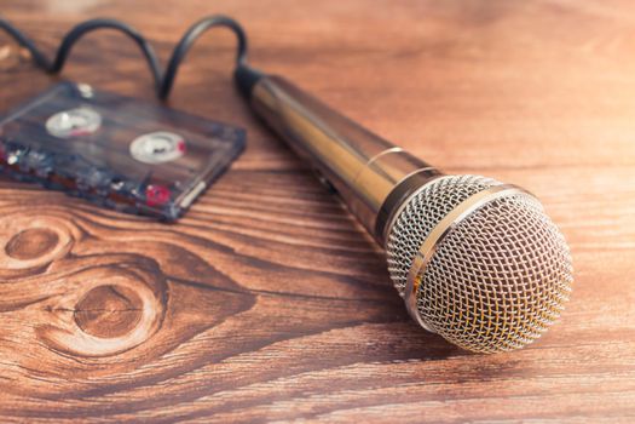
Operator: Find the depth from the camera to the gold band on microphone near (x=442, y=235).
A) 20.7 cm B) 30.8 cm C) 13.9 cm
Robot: B) 30.8 cm
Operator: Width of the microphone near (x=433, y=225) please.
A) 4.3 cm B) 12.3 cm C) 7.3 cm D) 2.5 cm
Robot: A) 4.3 cm
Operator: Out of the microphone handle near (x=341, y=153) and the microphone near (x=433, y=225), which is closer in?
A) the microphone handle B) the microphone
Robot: B) the microphone
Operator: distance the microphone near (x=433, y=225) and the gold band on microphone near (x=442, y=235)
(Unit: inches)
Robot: 0.3 in
